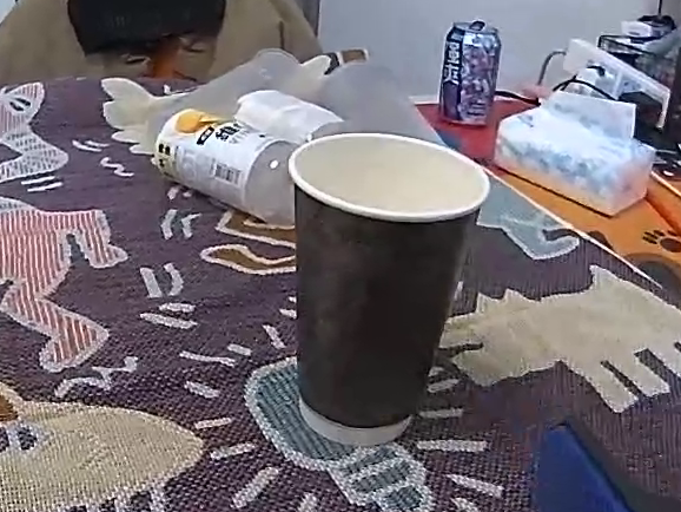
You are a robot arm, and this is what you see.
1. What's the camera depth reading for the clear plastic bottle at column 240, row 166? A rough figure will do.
Its depth is about 54 cm.
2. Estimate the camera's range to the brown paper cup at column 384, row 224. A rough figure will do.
I'd estimate 28 cm.
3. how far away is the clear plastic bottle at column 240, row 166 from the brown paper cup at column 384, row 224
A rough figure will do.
Around 27 cm.
